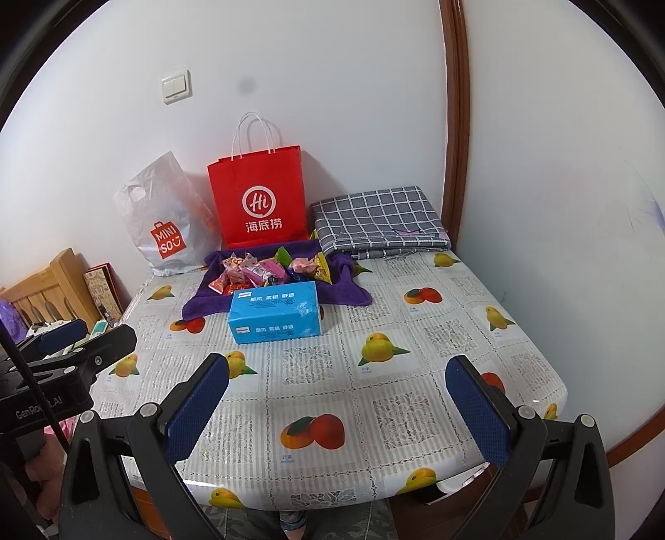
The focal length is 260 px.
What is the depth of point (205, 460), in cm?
24.4
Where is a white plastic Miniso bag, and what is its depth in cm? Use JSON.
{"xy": [169, 222], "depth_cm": 53.4}
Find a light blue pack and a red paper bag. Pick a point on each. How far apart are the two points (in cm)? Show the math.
Light blue pack: pixel (278, 312), depth ≈ 40.5 cm
Red paper bag: pixel (257, 188), depth ≈ 56.7 cm
Difference across the image ≈ 29.3 cm
Depth difference = 56.7 - 40.5 = 16.2 cm
Total distance = √(difference across the image² + depth difference²) = √(29.3² + 16.2²) = 33.5 cm
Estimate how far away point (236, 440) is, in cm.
27.6
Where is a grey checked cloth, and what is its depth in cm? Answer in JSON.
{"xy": [379, 224], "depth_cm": 67.7}
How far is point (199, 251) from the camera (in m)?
0.613
